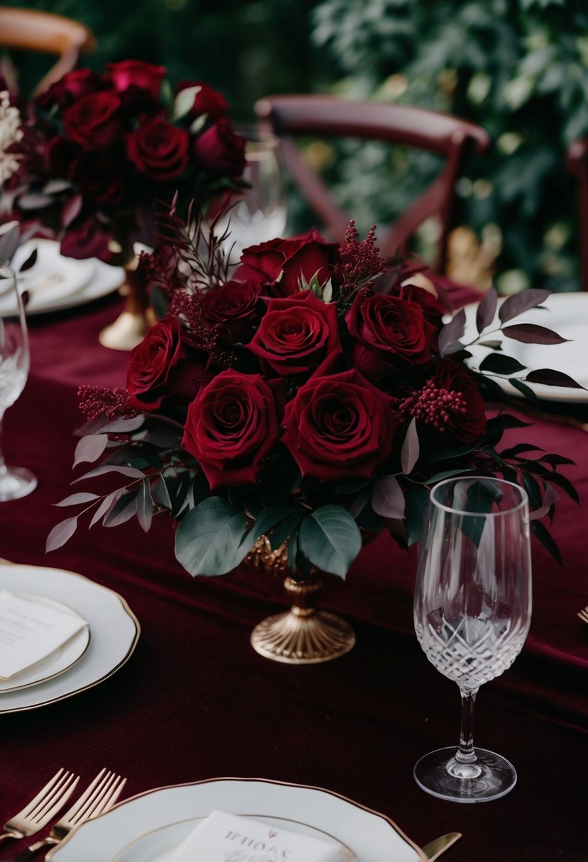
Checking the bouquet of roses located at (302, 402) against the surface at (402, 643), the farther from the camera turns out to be the surface at (402, 643).
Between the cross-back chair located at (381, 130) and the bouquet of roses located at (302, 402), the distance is 138.3 centimeters.
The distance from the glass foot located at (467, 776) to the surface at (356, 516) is 19.1 centimeters.
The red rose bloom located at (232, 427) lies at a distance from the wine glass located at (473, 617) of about 20.7 centimeters.
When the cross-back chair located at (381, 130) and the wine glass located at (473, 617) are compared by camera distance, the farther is the cross-back chair.
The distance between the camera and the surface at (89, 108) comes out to 154.8 centimeters.
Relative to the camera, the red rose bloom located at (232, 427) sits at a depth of 106.4 centimeters.
